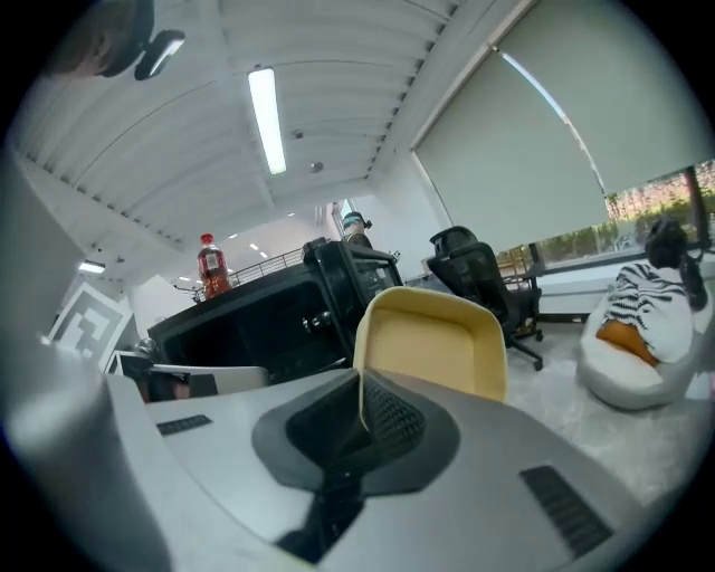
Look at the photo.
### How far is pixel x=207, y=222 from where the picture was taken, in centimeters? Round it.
214 cm.

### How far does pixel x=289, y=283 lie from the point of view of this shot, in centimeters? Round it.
26 cm.

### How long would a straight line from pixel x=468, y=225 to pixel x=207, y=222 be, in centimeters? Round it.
392 cm.

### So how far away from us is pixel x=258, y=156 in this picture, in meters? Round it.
1.54 m.

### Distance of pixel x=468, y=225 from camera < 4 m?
Yes.

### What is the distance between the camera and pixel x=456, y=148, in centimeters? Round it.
148 cm.

